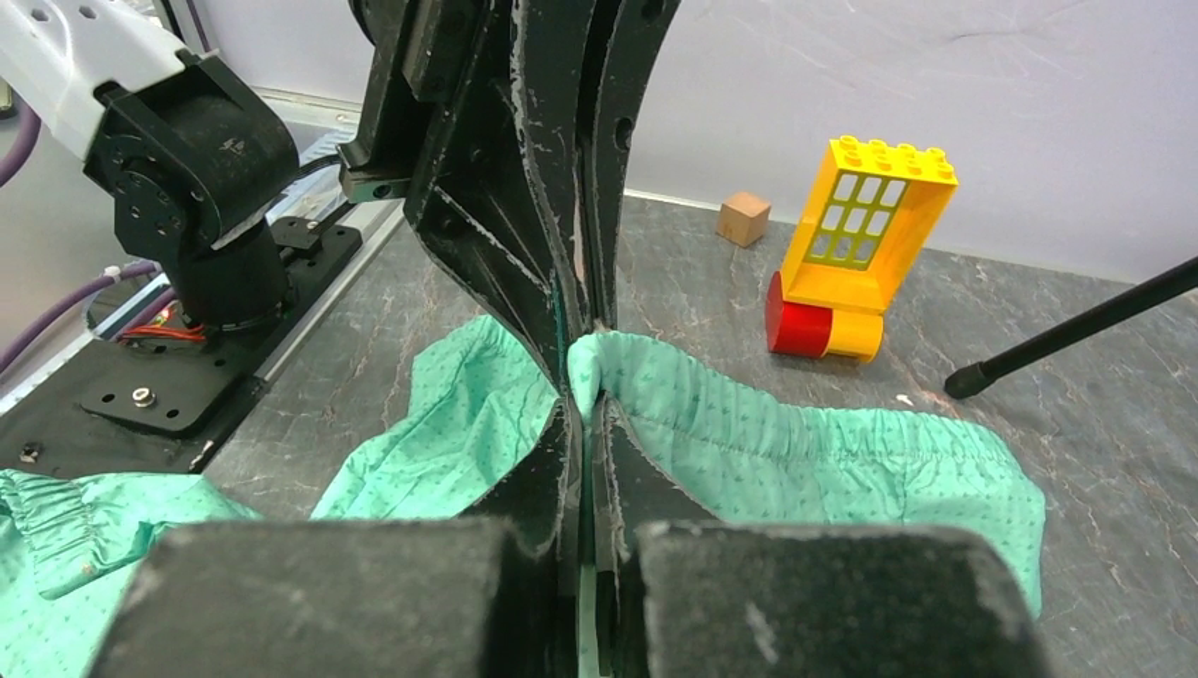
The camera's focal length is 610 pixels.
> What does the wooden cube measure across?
4.0 cm
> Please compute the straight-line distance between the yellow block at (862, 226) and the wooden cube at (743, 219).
13.0 cm
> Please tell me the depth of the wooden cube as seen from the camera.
48.2 cm
